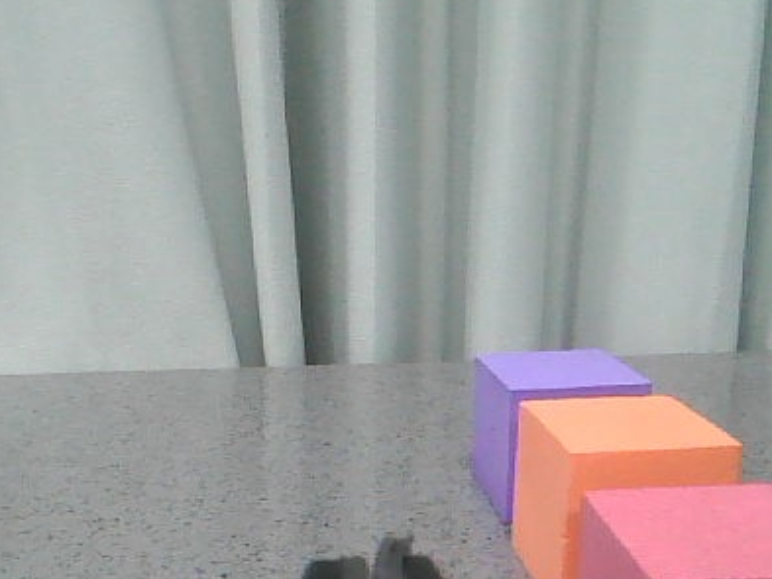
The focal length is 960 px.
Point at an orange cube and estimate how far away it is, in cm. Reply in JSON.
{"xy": [582, 446], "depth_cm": 31.8}
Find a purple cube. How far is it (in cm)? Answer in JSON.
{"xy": [525, 373], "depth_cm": 41.2}
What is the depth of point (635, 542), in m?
0.26
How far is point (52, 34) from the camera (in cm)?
59.4
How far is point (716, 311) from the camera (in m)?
0.67
